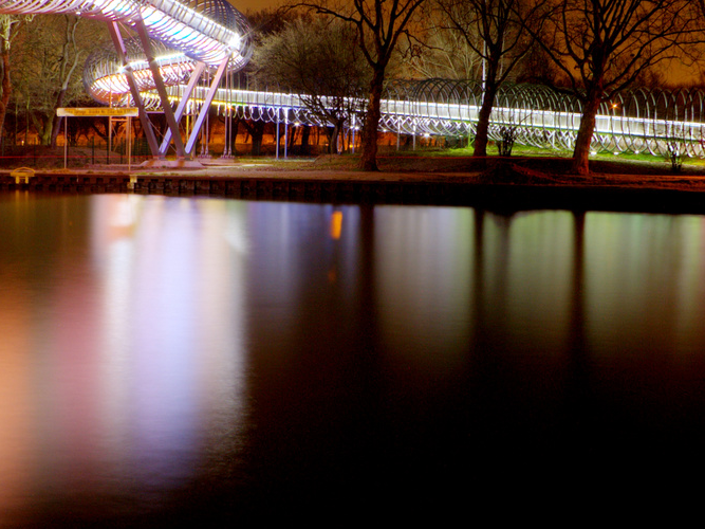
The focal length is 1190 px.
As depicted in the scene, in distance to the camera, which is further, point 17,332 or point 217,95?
point 217,95

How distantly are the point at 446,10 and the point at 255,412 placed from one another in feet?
173

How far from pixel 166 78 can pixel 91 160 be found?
1239cm

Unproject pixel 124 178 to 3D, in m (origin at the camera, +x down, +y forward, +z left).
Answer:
(-3.18, 43.72, 8.42)

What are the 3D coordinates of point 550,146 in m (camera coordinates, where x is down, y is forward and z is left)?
(-6.75, 68.13, -11.28)

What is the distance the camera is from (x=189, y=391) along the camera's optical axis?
10.8m

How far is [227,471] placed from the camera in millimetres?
8333

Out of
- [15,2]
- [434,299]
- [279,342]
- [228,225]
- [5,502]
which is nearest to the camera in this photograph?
[5,502]

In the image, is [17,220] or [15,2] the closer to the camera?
[17,220]

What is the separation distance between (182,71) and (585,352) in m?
61.0

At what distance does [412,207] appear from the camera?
37.4 meters

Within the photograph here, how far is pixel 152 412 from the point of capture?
9999 mm

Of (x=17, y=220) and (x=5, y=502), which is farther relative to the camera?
(x=17, y=220)

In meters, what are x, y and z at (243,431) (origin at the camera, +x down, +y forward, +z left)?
(1.31, 9.45, 0.86)

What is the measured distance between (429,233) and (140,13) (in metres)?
23.4

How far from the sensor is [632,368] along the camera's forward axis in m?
12.3

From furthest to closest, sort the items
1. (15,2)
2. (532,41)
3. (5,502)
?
(532,41) > (15,2) > (5,502)

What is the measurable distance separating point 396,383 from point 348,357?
1.29 meters

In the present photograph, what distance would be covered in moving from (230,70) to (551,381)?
59.6 m

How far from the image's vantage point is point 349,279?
1890 cm

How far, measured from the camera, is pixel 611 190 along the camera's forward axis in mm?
37599

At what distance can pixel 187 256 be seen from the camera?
2215 centimetres

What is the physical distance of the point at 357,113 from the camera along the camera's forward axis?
58.6 m
